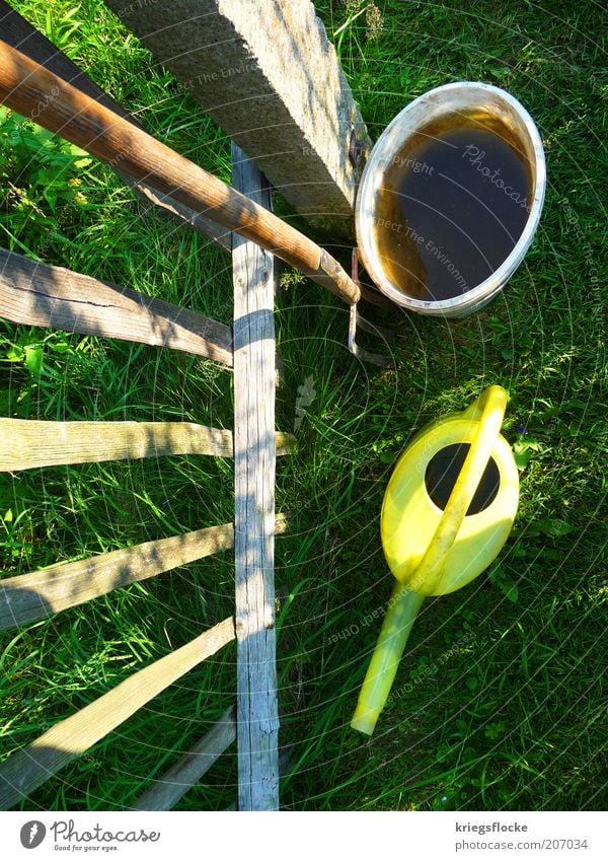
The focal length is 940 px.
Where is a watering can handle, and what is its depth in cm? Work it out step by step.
Position in the image: (463, 487)
Edge pixels: (423, 592), (502, 387)
Apparent size = √((502 − 423)² + (592 − 387)²) = 220 px
True size ≈ 28.0 cm
Distance = focal length × true size / apparent size = 940 × 28.0 / 220 = 119.6 cm
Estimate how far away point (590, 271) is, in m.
1.629
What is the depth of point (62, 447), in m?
1.059
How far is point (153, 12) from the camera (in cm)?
101.5
